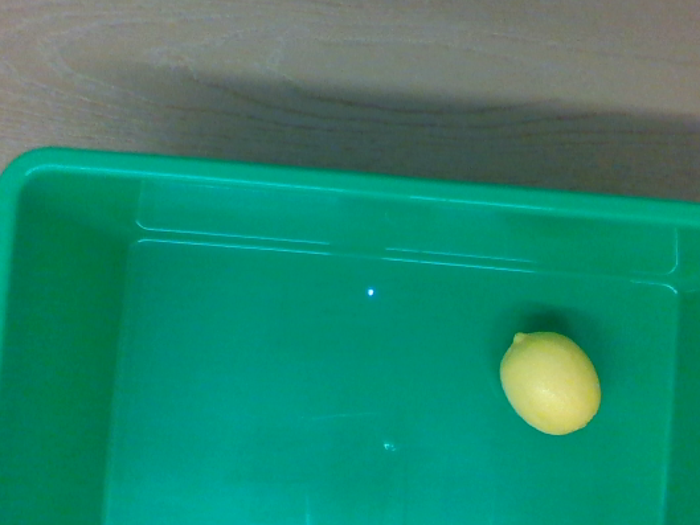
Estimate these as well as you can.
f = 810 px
<question>Could you estimate how far the spot at pixel (x=593, y=62) is from the camera? No need to be exact.</question>
<answer>It's 52 centimetres away.</answer>
<question>Which one's nearer, the spot at pixel (x=563, y=169) or the spot at pixel (x=57, y=168)?</question>
<answer>The spot at pixel (x=57, y=168) is closest.</answer>
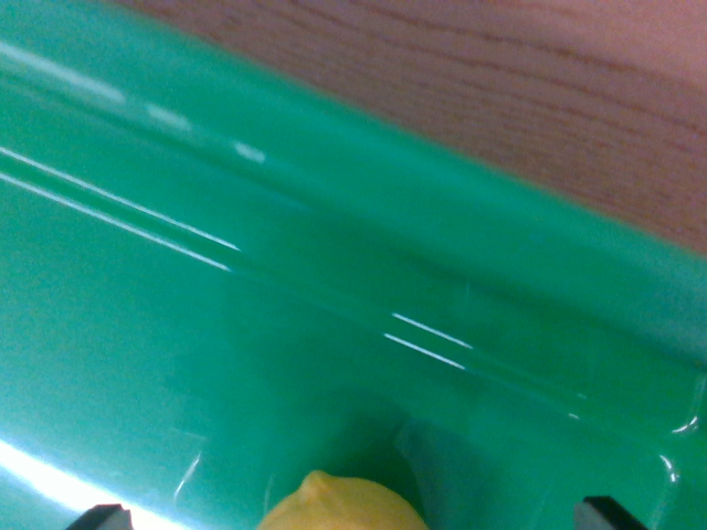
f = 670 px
<question>Could you estimate how far the spot at pixel (x=572, y=415) is from the camera? No need to be exact.</question>
<answer>It's 21 centimetres away.</answer>
<question>Which one's nearer, the spot at pixel (x=346, y=500) or the spot at pixel (x=658, y=430)?</question>
<answer>The spot at pixel (x=346, y=500) is closest.</answer>
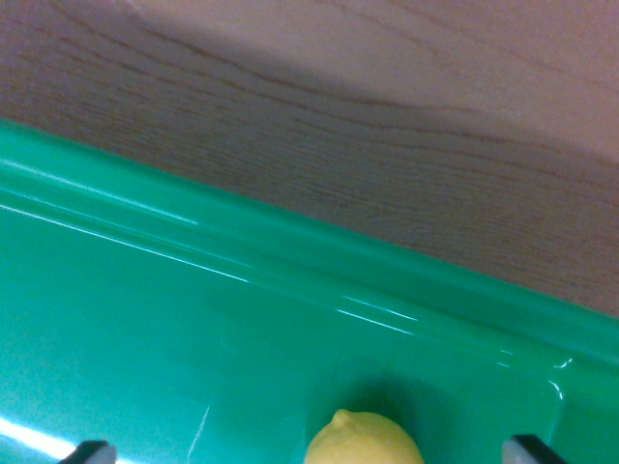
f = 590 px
<question>Could you estimate how far the spot at pixel (x=199, y=379) is from the camera? No need to be exact.</question>
<answer>It's 28 centimetres away.</answer>
